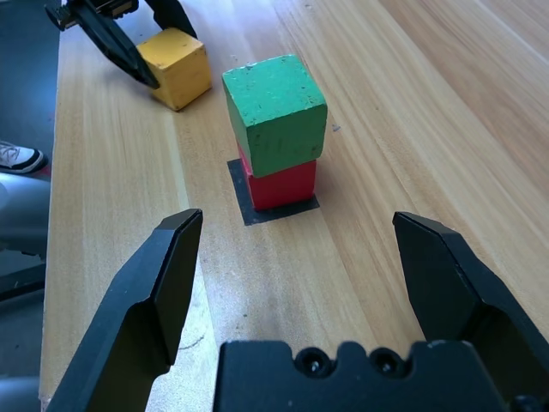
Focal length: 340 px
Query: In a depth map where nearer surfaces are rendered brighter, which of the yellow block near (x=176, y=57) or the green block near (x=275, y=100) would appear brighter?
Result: the green block
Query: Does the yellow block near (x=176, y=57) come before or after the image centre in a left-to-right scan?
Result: before
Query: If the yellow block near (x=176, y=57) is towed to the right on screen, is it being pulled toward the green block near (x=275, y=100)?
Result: yes
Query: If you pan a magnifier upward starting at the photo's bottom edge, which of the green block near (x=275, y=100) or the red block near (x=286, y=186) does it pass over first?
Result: the red block
